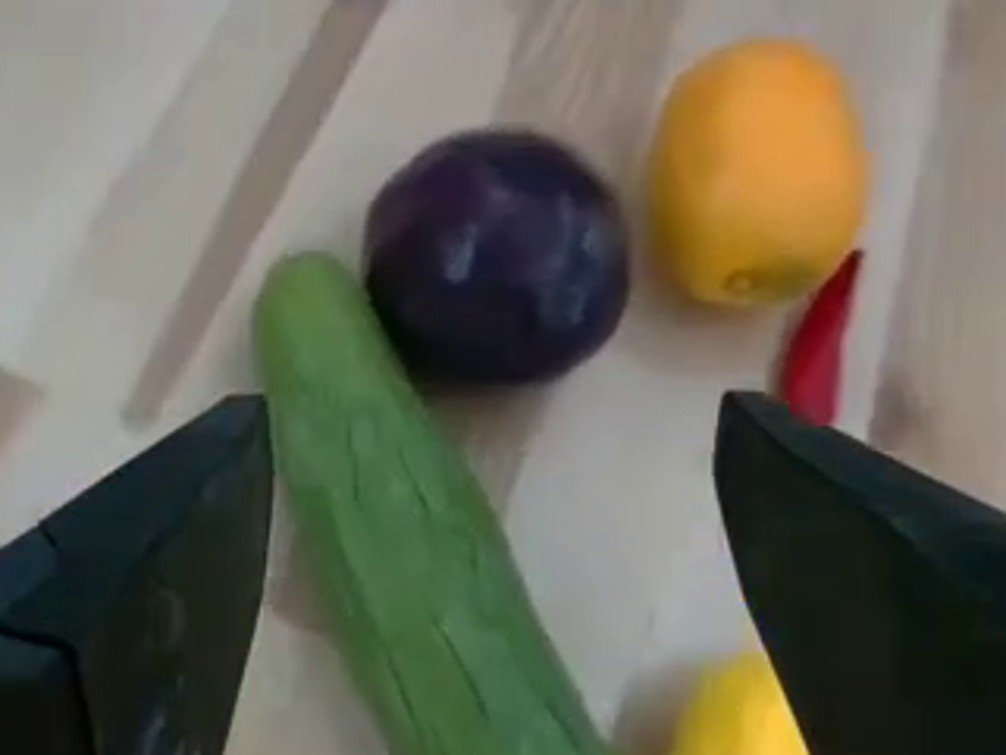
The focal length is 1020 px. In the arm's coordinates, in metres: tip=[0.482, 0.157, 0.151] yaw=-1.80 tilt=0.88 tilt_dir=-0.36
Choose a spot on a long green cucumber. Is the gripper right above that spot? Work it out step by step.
Long green cucumber: pixel (405, 531)
Where the gripper would land: (367, 640)
Gap right in the picture ≈ 0.006 m
Gap up in the picture ≈ 0.021 m
Picture right, in the arm's axes = (cos(yaw), sin(yaw)) = (cos(-1.80), sin(-1.80)) = (-0.227, -0.974)
Picture up, in the arm's axes = (-sin(yaw), cos(yaw)) = (0.974, -0.227)
Move = gap right · picture right + gap up · picture up = 0.006 · (-0.227, -0.974) + 0.021 · (0.974, -0.227) = (0.019, -0.011) m
Goal = tip + move = (0.482, 0.157) + (0.019, -0.011) = (0.501, 0.146) m
Length of the move = √(0.019² + (-0.011)²) = 0.022 m
Lined up (within 0.02 m)? 0.022 ≥ 0.02, so no
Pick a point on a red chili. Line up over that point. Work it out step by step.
Red chili: pixel (819, 336)
Where the gripper would land: (367, 640)
Gap right in the picture ≈ 0.126 m
Gap up in the picture ≈ 0.085 m
Picture right, in the arm's axes = (cos(yaw), sin(yaw)) = (cos(-1.80), sin(-1.80)) = (-0.227, -0.974)
Picture up, in the arm's axes = (-sin(yaw), cos(yaw)) = (0.974, -0.227)
Move = gap right · picture right + gap up · picture up = 0.126 · (-0.227, -0.974) + 0.085 · (0.974, -0.227) = (0.054, -0.142) m
Goal = tip + move = (0.482, 0.157) + (0.054, -0.142) = (0.536, 0.015) m
Length of the move = √(0.054² + (-0.142)²) = 0.152 m
Lined up before moving (within 0.02 m)? 0.152 ≥ 0.02, so no
